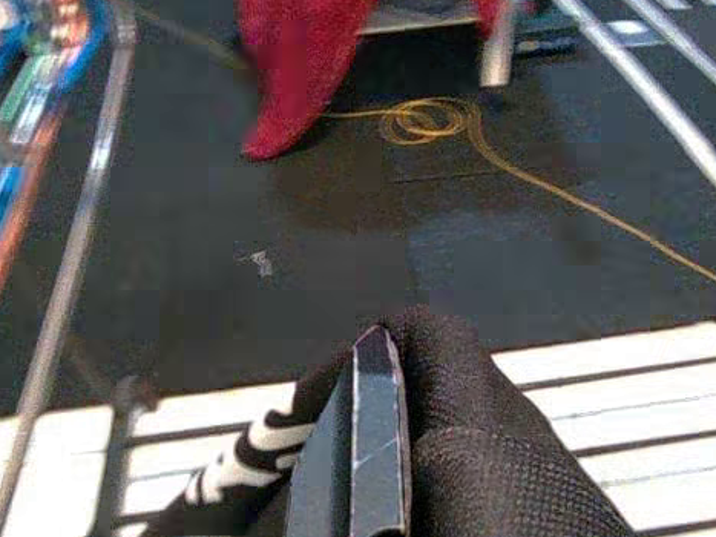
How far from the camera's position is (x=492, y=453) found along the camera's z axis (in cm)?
7.5

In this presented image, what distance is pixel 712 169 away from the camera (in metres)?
1.234

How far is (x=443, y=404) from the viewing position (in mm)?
84

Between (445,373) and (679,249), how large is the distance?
1.138m

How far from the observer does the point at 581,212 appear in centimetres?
116.8

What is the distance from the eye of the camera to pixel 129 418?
2.902 feet

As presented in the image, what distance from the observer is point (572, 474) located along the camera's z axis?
0.244 feet

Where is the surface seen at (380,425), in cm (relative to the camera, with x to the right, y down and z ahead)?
(0.3, 2.0, 7.9)

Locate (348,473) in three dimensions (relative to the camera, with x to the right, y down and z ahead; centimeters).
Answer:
(-0.1, 2.4, 7.4)

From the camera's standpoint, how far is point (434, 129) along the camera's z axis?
1378 millimetres

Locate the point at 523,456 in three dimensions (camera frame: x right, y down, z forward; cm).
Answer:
(2.0, 2.2, 7.4)

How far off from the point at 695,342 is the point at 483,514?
0.940 m

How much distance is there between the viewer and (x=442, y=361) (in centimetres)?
9.4

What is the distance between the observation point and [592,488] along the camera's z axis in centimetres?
7.6

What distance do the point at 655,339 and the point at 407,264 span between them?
1.349 feet
